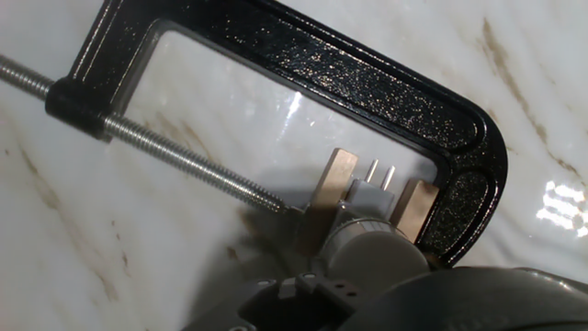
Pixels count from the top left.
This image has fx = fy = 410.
The spot at (178, 185) is at a depth of 29.6 cm.
Going straight from the spot at (288, 112) to the spot at (438, 55) covers 11.3 cm.
The distance separating the spot at (183, 58) and the spot at (425, 88) is roughly 16.9 cm.
Measured from the camera, the spot at (111, 172) is 29.5 cm away.
The straight-line distance between the spot at (111, 172) and the spot at (178, 185) is 4.8 cm.
The spot at (438, 55) appears at a camera distance of 29.4 cm.
The camera's distance to the spot at (183, 58) comes out to 29.2 cm.
